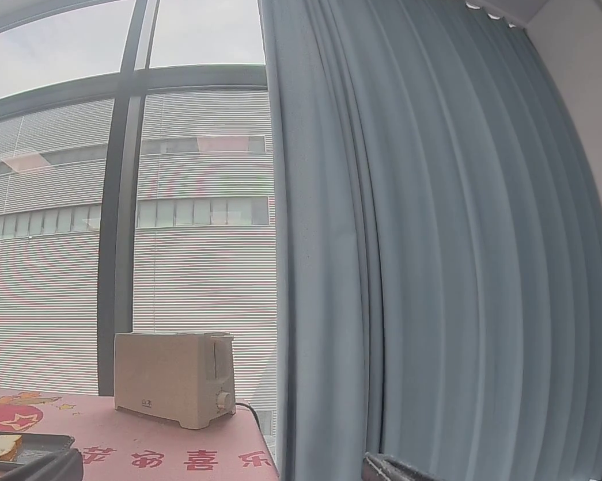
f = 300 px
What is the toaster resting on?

The toaster is on a table with a pink covering.

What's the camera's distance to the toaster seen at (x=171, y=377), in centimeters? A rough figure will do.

44

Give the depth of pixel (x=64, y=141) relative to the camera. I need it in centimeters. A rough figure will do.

98

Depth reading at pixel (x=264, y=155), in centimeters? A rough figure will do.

106

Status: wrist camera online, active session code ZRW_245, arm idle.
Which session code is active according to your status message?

The active session code is ZRW_245.

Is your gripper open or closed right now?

It's open.

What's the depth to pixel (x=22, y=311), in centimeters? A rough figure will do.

79

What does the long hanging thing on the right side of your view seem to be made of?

It seems to be made of fabric.

